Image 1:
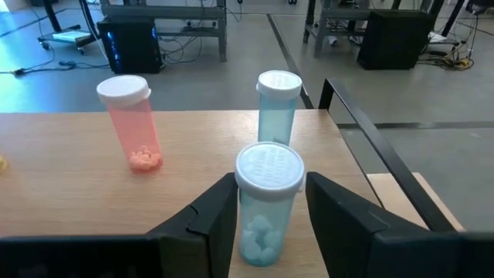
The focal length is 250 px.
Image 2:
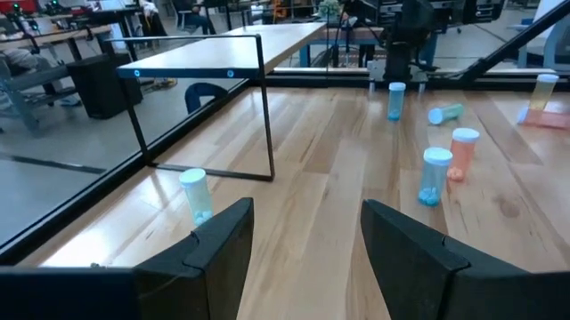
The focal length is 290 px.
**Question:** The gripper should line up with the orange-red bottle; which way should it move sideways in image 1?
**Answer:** left

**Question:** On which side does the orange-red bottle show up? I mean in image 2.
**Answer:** right

